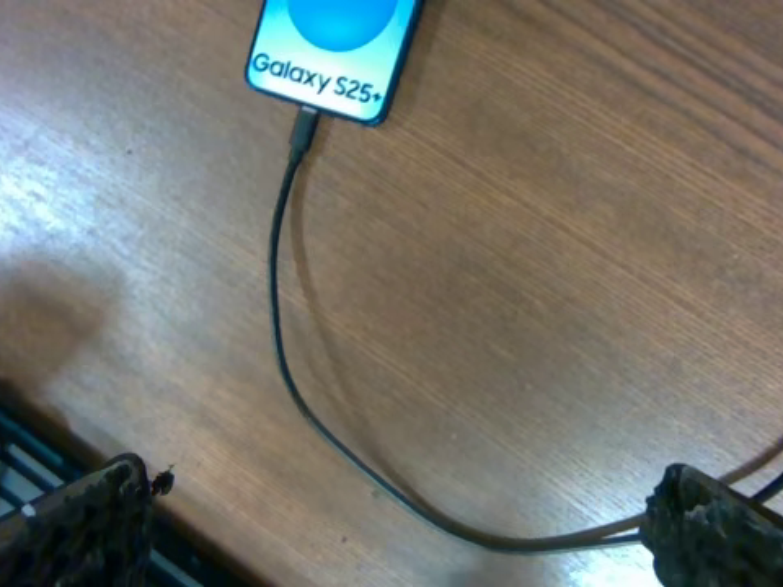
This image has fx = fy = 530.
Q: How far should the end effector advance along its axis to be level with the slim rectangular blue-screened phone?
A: ~8.0 in.
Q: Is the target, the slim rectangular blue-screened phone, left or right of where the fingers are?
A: Left.
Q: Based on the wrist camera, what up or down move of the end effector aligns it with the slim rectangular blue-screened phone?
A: 2.9 in up.
